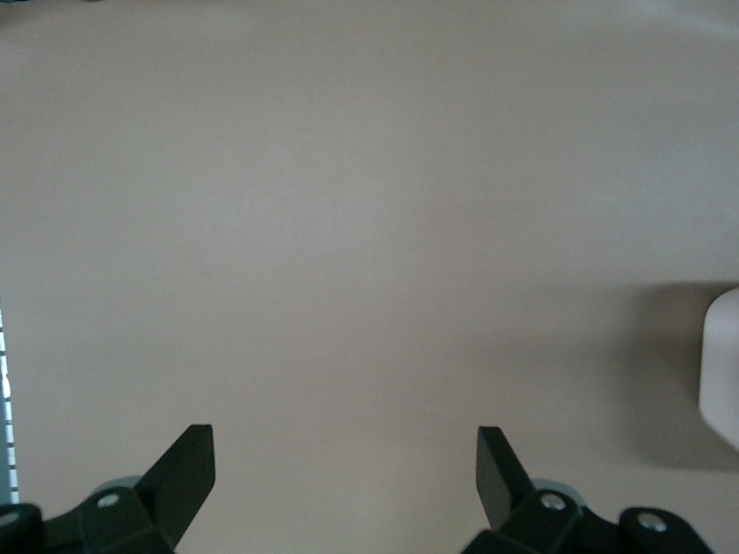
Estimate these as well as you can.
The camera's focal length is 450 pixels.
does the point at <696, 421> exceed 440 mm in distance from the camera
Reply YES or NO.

YES.

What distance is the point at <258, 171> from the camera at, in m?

Roughly 0.651 m.

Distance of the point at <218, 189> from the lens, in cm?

Roughly 66.1 cm.

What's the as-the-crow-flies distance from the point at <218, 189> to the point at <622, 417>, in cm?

Roughly 66.0 cm.

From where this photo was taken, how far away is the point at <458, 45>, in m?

Roughly 0.602 m.

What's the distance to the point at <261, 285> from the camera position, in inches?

Roughly 26.1 in.

